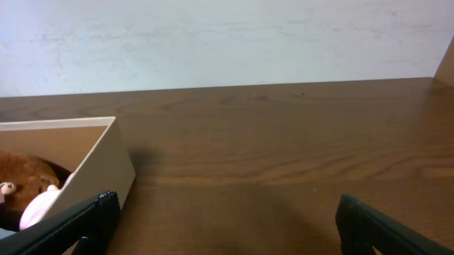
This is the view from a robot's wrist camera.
What is the projected distance from the fingertips to the brown plush toy at column 27, row 173 along the approach direction?
141 millimeters
State whether the brown plush toy at column 27, row 173 appears left or right of the gripper.
left
